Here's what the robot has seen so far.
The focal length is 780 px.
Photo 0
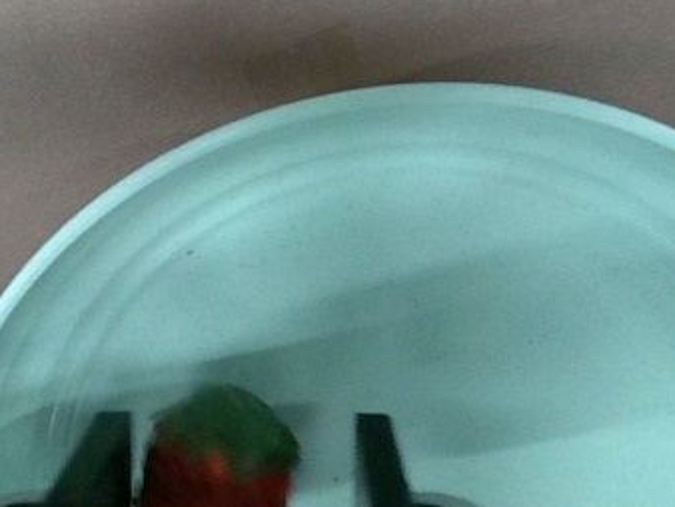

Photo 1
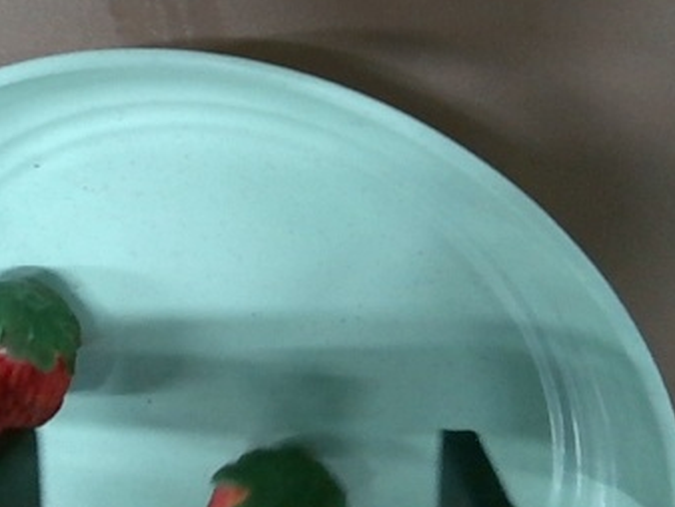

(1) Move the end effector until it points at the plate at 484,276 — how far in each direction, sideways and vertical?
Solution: 4.8 cm right / 4.1 cm up
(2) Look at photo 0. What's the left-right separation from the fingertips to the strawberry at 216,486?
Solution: 0.3 cm left
